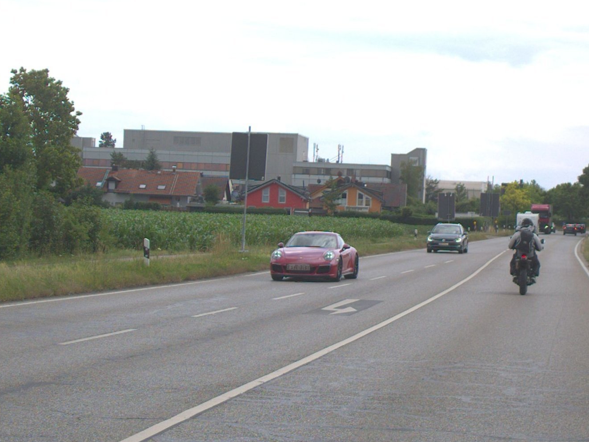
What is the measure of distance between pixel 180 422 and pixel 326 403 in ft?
5.87

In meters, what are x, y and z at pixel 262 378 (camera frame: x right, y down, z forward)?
(-0.31, 1.47, 14.37)

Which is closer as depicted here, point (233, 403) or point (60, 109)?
point (233, 403)

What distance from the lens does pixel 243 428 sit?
36.0ft

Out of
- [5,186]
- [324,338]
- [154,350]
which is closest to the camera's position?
[154,350]

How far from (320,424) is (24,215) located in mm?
35615

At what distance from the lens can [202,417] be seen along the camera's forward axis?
11454mm

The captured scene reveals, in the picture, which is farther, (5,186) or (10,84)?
(10,84)

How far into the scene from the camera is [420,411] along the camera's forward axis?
1229 cm

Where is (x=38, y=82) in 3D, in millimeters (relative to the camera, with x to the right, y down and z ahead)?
(-9294, -5025, 55188)

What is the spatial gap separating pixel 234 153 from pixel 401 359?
113 ft

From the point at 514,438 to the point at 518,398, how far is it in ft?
9.02

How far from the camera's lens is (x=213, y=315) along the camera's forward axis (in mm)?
23751

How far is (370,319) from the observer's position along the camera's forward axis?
23567mm

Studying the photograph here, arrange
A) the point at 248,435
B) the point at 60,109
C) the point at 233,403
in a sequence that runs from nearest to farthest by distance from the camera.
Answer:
the point at 248,435 → the point at 233,403 → the point at 60,109

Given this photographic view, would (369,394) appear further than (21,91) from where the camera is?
No

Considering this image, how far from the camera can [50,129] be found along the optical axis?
181ft

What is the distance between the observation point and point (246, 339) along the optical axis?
19.2 metres

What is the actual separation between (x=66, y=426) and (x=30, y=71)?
45.5 m

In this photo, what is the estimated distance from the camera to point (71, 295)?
2772 cm

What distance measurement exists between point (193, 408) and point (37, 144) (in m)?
39.9

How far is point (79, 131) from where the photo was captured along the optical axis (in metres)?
56.2

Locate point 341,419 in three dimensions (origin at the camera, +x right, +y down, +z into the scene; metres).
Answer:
(0.36, 1.51, 11.67)
